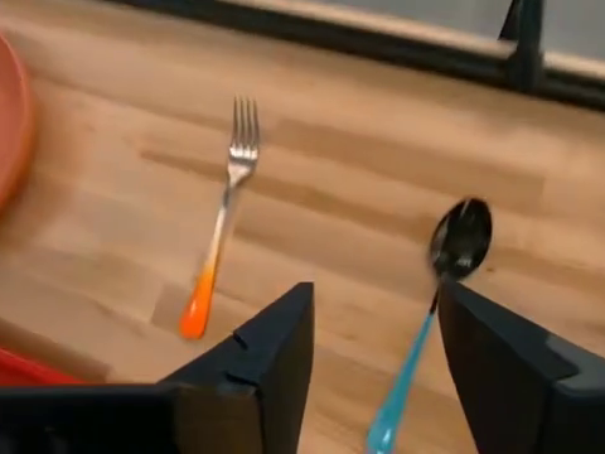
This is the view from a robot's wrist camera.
In terms of distance to the camera, between point (x=102, y=114) and point (x=319, y=269) the larger belongs to point (x=102, y=114).
Taking depth into account, the spoon at (x=461, y=237) and point (x=193, y=233) are 227 mm apart.
From the viewpoint of this photo, the spoon at (x=461, y=237) is 306 mm away.
From the lens, point (x=199, y=104) is about 389 mm away.
Point (x=439, y=39) is at a depth of 333 mm.
In camera coordinates, point (x=557, y=175) has a depth of 304 mm.
The estimated depth of point (x=56, y=352) from the camera is 380 mm.
The camera sees point (x=193, y=233) at a depth of 369 mm.
